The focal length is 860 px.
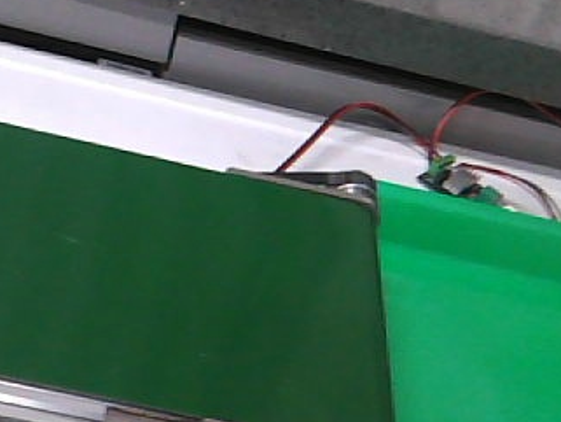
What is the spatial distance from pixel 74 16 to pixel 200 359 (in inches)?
12.56

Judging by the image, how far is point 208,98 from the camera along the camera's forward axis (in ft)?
1.909

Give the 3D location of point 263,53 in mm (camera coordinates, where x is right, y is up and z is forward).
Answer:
(-12, 104, 582)

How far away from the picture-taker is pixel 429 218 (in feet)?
1.665

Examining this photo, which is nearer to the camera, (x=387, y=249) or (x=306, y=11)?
(x=387, y=249)

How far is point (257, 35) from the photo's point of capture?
0.595 meters

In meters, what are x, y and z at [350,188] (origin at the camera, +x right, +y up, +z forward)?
(0.034, 0.011, 0.433)

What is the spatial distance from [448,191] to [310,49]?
0.444 ft

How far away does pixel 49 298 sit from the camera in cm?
32.4

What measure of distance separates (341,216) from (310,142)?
149mm

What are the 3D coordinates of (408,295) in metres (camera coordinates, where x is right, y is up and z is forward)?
(0.070, -0.047, 0.487)

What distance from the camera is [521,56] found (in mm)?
565

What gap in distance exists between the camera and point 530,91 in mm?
580

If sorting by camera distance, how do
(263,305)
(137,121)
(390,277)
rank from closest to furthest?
1. (263,305)
2. (390,277)
3. (137,121)

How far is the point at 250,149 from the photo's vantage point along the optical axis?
1.809 ft

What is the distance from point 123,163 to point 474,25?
264mm

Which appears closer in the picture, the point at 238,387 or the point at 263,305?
the point at 238,387

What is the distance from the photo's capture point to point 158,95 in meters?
0.569

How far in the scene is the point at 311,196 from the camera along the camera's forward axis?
41.9cm

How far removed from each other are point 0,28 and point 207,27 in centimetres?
13.8

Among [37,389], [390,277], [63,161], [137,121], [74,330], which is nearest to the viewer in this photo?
[37,389]

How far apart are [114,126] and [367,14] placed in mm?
169

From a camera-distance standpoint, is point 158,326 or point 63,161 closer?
point 158,326
